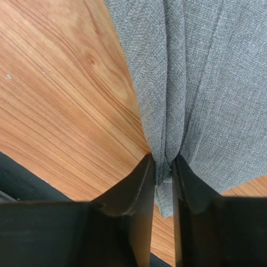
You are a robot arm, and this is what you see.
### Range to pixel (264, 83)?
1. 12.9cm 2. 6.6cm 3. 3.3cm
1

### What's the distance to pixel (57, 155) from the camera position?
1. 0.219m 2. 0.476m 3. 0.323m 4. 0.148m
4

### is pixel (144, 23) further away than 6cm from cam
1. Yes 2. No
1

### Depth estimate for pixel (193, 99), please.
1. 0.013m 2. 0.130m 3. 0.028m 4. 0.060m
2

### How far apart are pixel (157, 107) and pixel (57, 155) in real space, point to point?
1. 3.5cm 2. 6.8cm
2

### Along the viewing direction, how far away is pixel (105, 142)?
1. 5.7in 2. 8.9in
1

